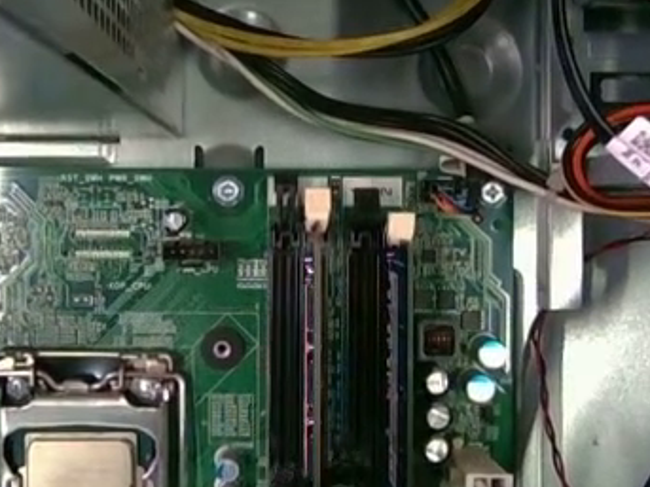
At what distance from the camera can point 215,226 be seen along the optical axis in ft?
0.68

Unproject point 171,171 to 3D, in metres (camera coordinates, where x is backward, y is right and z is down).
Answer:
(-0.204, -0.043, -0.020)

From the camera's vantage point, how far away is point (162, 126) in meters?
0.18

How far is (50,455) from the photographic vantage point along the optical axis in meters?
0.20

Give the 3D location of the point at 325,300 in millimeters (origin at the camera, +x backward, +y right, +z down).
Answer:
(-202, 0, 15)

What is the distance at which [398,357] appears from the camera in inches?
7.82

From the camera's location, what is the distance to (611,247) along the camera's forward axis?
227 millimetres

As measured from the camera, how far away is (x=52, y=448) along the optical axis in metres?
0.20

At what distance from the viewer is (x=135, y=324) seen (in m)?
0.20

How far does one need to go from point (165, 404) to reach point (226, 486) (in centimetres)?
2.8

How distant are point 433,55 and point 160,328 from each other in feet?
0.36

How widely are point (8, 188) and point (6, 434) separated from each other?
67mm

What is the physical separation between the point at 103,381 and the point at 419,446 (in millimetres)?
87

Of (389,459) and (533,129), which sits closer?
(389,459)

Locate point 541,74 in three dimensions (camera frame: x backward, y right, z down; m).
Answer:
(-0.219, 0.062, -0.049)

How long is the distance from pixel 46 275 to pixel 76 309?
1.3 cm

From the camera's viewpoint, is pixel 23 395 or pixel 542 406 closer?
pixel 23 395

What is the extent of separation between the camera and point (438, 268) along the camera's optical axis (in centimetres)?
21.0

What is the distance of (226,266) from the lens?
0.676ft

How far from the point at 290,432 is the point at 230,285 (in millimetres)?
42
